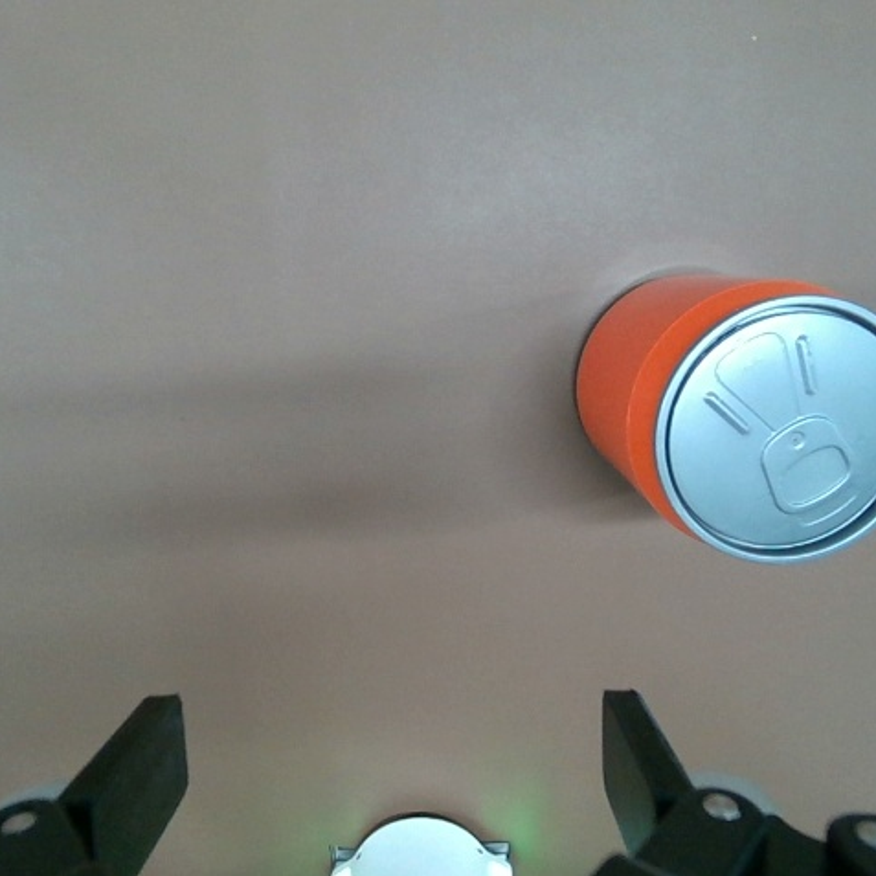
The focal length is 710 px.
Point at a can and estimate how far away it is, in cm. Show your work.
Location: (761, 408)
Endpoints: (688, 533), (812, 285)
Apparent span = √((812 − 688)² + (533 − 285)²) = 277 px
True span ≈ 16.2 cm
Depth = focal length × true span ÷ apparent span = 710 × 16.2 ÷ 277 = 41.5 cm
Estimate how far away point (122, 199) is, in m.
0.58
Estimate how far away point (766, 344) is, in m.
0.41
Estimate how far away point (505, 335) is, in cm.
60.9
